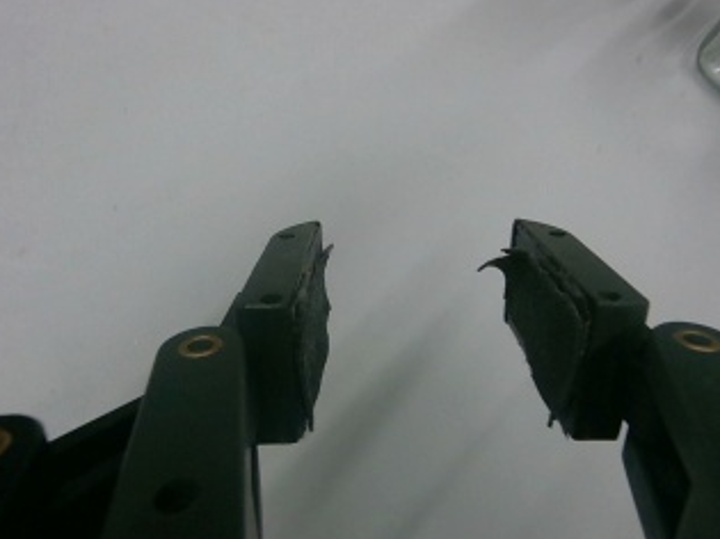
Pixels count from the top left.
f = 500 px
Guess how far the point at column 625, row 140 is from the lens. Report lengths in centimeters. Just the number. 18.4
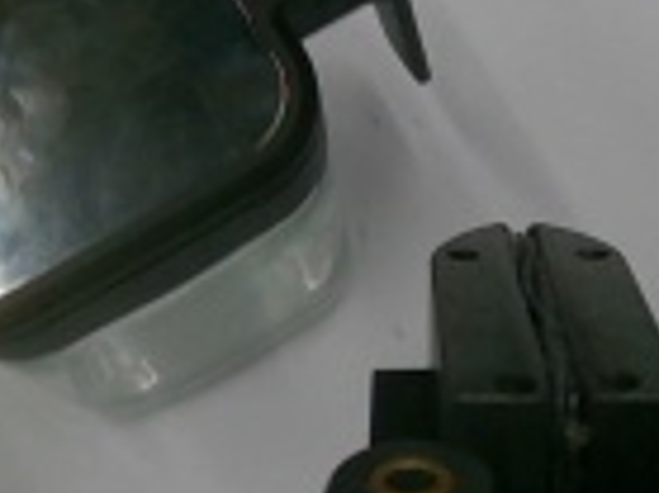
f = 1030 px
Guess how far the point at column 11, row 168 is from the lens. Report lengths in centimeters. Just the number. 16.0
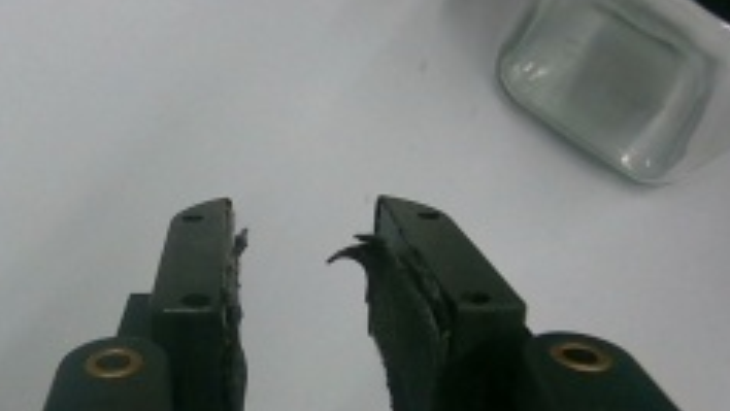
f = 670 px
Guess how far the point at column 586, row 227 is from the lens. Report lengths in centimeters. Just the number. 22.8
